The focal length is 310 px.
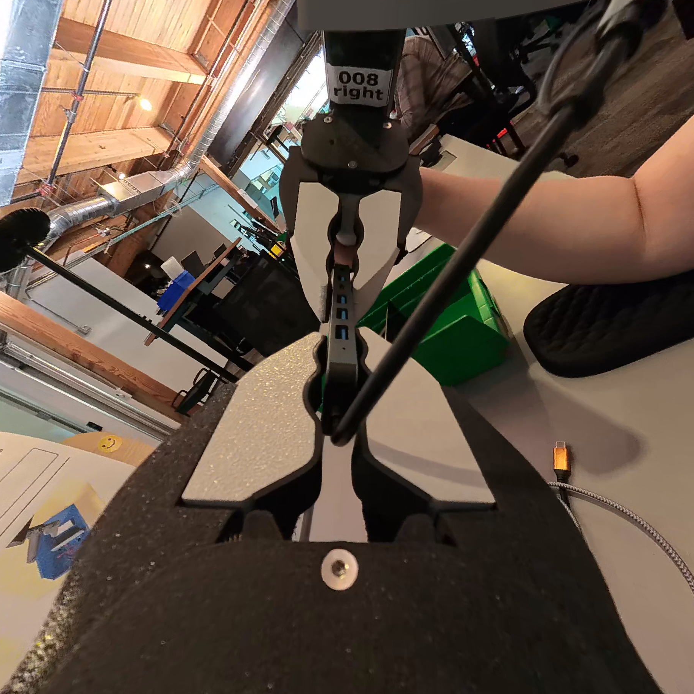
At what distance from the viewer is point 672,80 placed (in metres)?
1.655

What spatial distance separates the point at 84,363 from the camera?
2.506 m

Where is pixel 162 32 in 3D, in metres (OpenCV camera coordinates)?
(-2.366, -4.016, 3.996)

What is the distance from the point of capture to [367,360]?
107 millimetres

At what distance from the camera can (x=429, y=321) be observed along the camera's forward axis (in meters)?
0.064

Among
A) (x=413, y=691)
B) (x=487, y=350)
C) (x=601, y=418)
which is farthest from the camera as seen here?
(x=487, y=350)

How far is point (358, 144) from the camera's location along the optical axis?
0.674 ft

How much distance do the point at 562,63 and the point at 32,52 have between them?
12.500 ft

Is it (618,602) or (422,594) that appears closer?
(422,594)

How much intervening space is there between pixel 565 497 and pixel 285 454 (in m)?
0.292

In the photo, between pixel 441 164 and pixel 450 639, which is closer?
pixel 450 639

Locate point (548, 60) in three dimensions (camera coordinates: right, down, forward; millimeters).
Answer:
(2059, -2928, 3247)

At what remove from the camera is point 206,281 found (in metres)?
2.454

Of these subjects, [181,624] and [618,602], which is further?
[618,602]

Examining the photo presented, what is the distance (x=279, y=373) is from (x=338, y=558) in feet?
0.194

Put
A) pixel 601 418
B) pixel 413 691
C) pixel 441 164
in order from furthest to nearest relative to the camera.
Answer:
pixel 441 164 → pixel 601 418 → pixel 413 691

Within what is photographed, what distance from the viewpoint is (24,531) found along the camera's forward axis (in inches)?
11.88

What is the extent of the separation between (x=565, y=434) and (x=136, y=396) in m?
3.221

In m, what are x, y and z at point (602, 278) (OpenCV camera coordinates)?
(0.251, -0.067, 0.307)

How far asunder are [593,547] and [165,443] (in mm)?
304

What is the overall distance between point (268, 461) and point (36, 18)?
9.799 feet

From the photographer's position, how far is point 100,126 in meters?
4.182

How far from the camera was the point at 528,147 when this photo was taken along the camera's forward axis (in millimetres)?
2386
